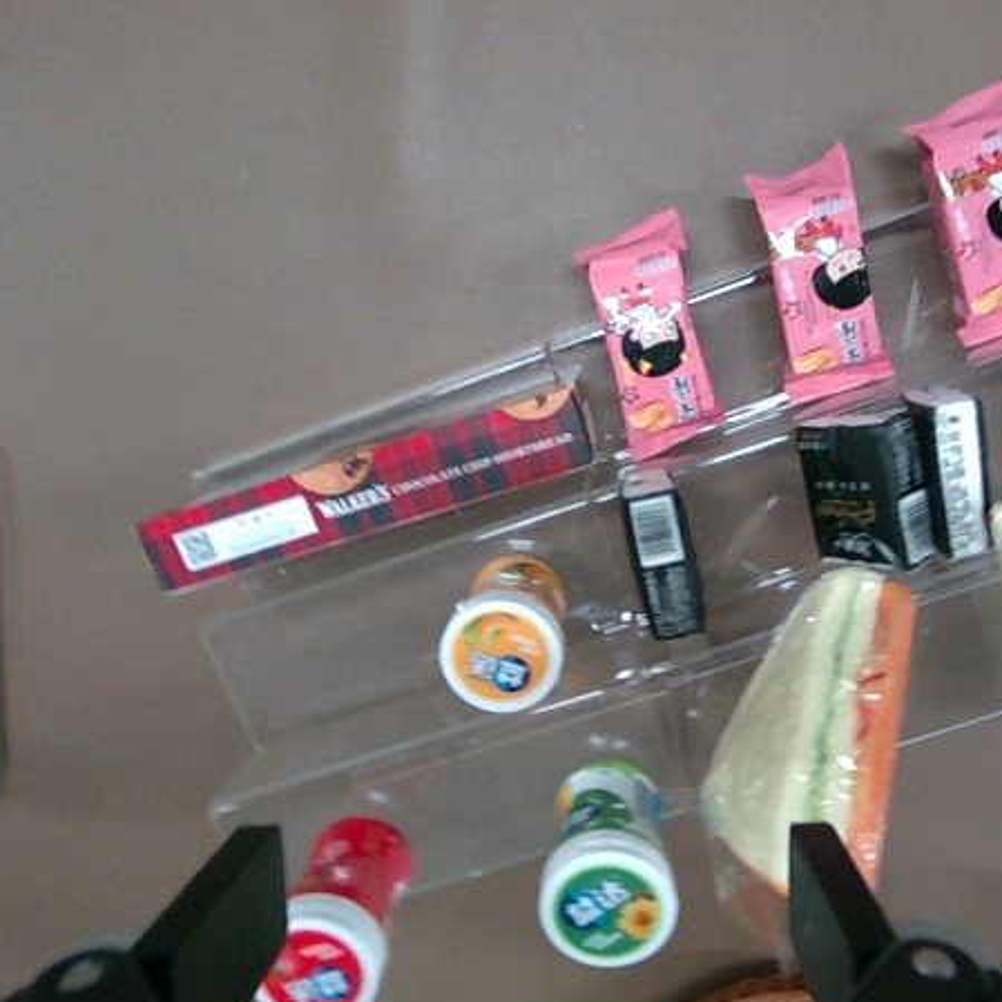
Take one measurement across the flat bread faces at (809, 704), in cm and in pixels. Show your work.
Physical size ≈ 15.7 cm
Edge pixels: (772, 945), (830, 570)
Size in pixels = √((830 − 772)² + (945 − 570)²) = 379 px
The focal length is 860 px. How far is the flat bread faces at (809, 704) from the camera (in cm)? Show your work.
Depth = focal length × physical size ÷ size in pixels = 860 × 15.7 ÷ 379 = 35.6 cm
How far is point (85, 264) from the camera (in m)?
0.520
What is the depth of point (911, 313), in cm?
51.4
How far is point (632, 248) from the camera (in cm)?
45.4
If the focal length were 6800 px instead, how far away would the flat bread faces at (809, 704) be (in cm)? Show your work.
Depth = focal length × physical size ÷ size in pixels = 6800 × 15.7 ÷ 379 = 281.7 cm
